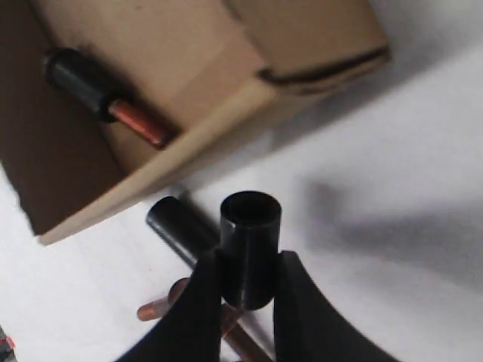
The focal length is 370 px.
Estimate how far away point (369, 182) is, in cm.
11.8
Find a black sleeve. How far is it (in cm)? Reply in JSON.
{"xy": [250, 227], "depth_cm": 9.9}
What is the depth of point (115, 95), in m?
0.159
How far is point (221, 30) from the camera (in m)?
0.122
